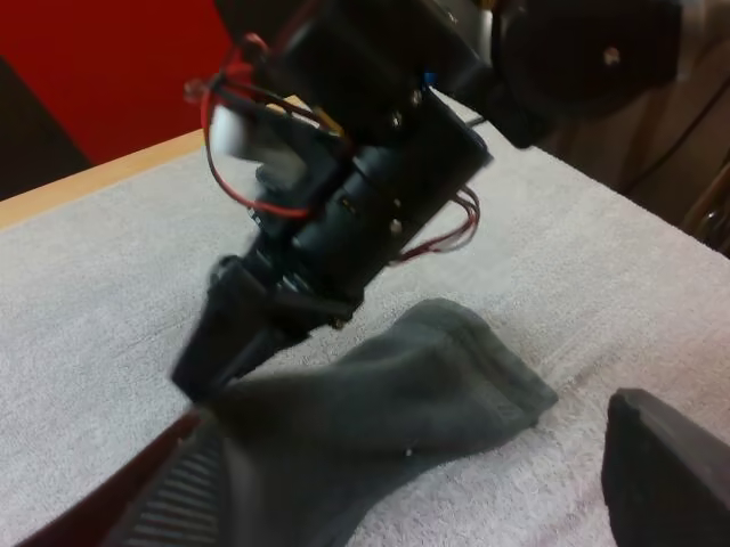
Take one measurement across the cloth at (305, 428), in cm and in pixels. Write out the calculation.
Actual size: about 12.3 cm
Edge pixels: (272, 376), (362, 517)
Apparent size = sqrt((362 - 272)^2 + (517 - 376)^2) = 167 px
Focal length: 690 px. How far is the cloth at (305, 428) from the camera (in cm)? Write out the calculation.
Distance from the camera = focal length * actual size / apparent size = 690 * 12.3 / 167 = 50.8 cm
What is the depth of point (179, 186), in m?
0.666
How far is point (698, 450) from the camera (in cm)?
8.0
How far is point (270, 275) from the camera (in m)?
0.303
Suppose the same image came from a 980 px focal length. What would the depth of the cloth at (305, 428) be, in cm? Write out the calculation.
Distance from the camera = focal length * actual size / apparent size = 980 * 12.3 / 167 = 72.2 cm
